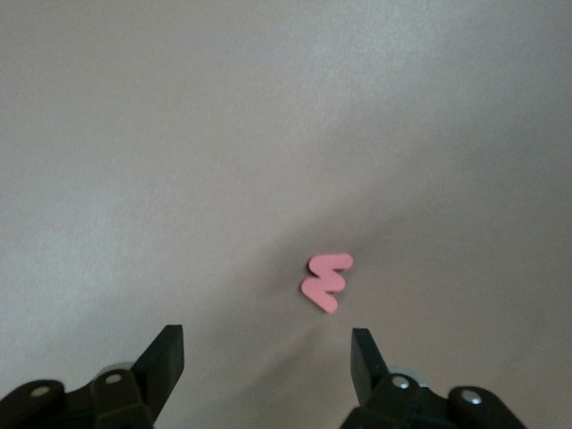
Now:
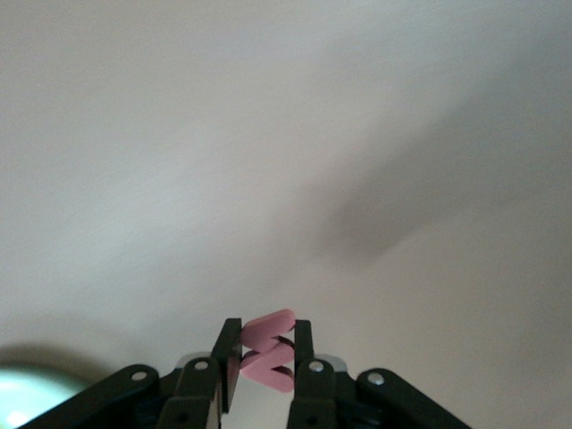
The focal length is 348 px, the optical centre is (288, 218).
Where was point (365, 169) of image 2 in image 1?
[64, 225]
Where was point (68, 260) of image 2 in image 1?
out of view
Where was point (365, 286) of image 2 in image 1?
[70, 355]
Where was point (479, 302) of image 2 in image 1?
[197, 378]
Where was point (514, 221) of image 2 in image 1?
[224, 289]
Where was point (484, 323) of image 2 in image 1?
[206, 403]
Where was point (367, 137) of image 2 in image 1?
[64, 192]
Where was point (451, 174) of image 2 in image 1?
[154, 236]
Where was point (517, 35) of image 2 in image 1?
[205, 104]
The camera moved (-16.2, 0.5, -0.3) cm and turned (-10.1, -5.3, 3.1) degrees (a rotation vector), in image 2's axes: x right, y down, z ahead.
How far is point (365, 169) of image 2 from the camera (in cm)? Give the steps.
Match in image 1: (64, 225)
Lens distortion: small
Without the rotation = (64, 225) rotated by (10.1, 5.3, -3.1) degrees = (104, 175)
Disparity in x = 104 - 365 = -261 px
Pixels from centre = 104 - 288 = -184 px
Depth = (focal length × move right - pixels from centre × move ahead) / disparity = (348 × (-16.2) - (-184) × (-0.3)) / (-261) = (-5637.6 - 55.2) / (-261) = -5692.8 / (-261) = 21.8 cm
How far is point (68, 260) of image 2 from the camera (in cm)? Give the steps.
Match in image 1: out of view, so can't triangulate
Depth by eye ≈ 24.4 cm
